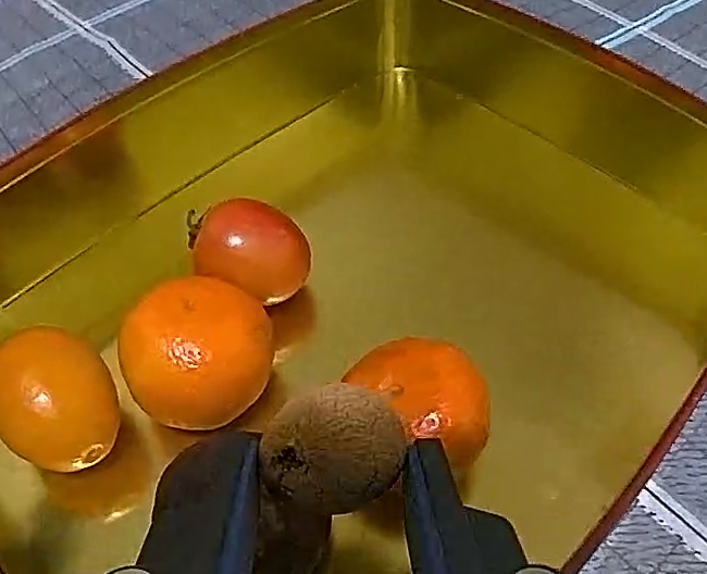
**Question:** How far is the spot at (639,109) from me, looking through this camera?
**Answer:** Around 20.7 cm

**Question:** Under 8 cm from the camera, the spot at (704,426)?
**Answer:** No

**Question:** How far off is the spot at (449,325) from whoever took this picture?
**Answer:** Around 19.5 cm

**Question:** Report the point-to-point distance between the spot at (639,109) and the spot at (169,352).
**Answer:** Around 16.8 cm

**Question:** Depth to the spot at (558,520), please.
**Answer:** Around 15.6 cm

